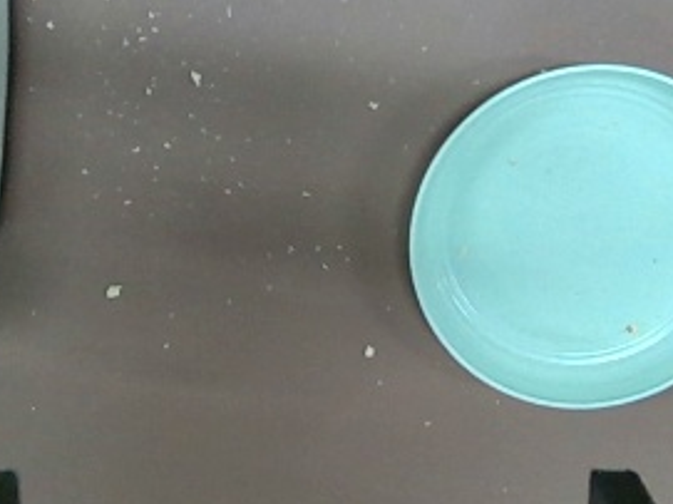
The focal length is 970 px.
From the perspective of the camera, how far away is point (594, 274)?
0.549 m

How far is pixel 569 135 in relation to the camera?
520mm

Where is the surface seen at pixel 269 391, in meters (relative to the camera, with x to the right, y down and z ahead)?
(-0.039, 0.080, 0.583)

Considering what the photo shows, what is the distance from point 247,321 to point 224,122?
11.8 centimetres

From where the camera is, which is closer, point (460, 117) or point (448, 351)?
point (460, 117)

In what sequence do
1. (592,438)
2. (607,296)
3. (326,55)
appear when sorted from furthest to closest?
1. (592,438)
2. (607,296)
3. (326,55)

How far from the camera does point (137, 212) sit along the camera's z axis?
1.795 ft

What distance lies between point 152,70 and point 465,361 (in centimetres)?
23.7

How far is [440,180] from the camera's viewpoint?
52.3cm

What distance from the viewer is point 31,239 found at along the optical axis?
553mm

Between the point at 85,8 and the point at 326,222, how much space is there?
176 millimetres

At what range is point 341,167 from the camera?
21.11 inches

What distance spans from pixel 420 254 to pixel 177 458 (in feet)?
0.647

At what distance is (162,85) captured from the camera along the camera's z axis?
1.713ft

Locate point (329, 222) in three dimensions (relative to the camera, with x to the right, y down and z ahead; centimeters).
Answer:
(-0.4, -1.8, 54.7)

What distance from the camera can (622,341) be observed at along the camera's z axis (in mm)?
563

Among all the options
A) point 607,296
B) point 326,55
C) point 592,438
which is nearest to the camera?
point 326,55

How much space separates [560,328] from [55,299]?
29.0 centimetres

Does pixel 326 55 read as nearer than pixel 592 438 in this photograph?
Yes

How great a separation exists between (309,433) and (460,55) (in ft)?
0.794

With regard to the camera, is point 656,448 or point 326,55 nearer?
point 326,55

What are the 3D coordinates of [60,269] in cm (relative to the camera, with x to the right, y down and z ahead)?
(-15.7, 0.9, 56.0)

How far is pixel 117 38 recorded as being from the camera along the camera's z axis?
514 millimetres
